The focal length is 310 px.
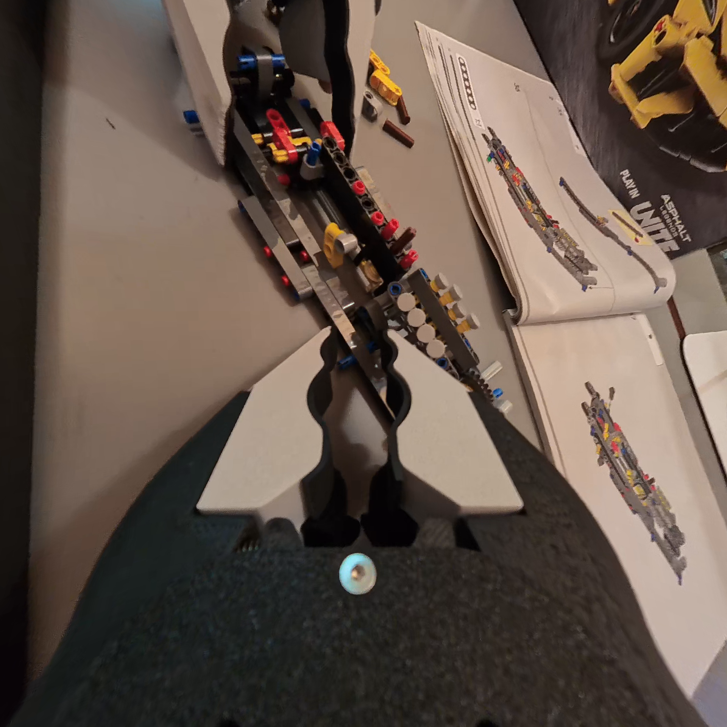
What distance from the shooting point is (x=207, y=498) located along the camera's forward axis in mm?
65

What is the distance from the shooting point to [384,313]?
0.482 ft

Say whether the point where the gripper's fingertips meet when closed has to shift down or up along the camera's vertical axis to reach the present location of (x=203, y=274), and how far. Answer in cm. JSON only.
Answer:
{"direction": "up", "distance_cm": 2.4}

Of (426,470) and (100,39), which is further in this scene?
(100,39)

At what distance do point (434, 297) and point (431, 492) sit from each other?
100mm

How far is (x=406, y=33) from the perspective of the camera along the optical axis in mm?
244

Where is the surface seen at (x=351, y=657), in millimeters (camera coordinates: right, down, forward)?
(-2, 40, 41)

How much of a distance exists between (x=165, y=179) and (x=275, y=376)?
11.3cm

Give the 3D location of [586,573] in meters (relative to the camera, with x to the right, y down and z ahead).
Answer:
(0.039, 0.036, 0.053)

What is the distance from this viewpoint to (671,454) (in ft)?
0.841

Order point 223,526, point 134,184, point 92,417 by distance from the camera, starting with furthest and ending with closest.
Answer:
point 134,184
point 92,417
point 223,526

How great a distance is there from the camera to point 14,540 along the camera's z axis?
8.9cm

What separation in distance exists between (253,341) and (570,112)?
423 mm

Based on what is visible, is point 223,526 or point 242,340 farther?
point 242,340

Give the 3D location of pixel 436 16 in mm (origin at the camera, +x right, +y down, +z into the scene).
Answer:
(63, -304, 267)

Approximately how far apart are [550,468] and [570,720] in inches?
1.70

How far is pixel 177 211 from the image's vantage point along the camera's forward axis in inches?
5.39

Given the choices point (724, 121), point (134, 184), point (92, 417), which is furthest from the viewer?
point (724, 121)

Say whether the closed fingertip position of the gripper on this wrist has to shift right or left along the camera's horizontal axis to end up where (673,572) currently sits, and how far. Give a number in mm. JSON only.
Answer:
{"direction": "right", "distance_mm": 226}

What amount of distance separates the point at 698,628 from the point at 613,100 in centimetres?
45.5

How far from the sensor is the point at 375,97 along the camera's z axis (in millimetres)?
210

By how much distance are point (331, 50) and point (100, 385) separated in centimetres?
18.1

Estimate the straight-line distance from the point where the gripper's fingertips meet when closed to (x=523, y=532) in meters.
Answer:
0.110

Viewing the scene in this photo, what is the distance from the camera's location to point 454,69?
0.255 m

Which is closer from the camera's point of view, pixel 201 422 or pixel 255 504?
pixel 255 504

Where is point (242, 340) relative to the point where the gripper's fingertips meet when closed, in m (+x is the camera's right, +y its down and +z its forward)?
(-0.053, 0.005, -0.016)

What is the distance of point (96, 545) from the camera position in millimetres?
101
